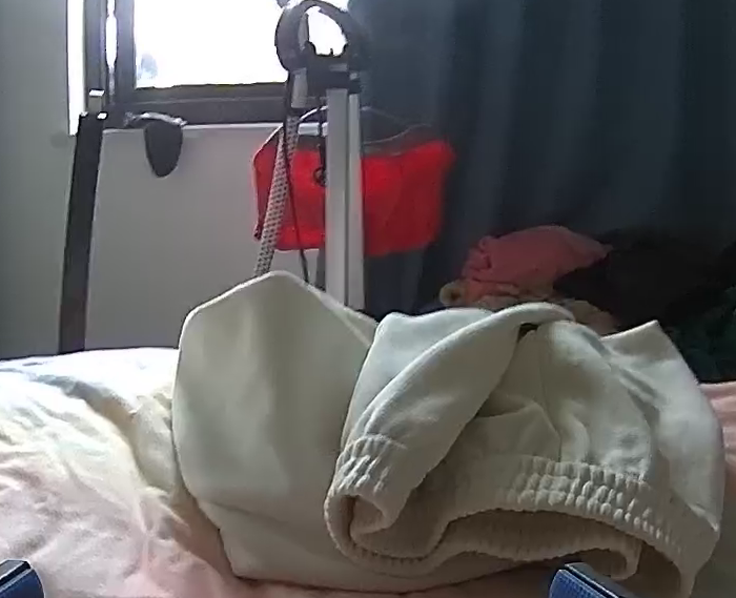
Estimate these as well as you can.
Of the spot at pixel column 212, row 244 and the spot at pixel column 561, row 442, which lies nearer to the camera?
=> The spot at pixel column 561, row 442 is the nearer one.
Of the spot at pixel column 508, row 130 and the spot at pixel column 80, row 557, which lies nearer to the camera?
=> The spot at pixel column 80, row 557 is the nearer one.
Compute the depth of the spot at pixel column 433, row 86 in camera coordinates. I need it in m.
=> Estimated at 1.71 m.
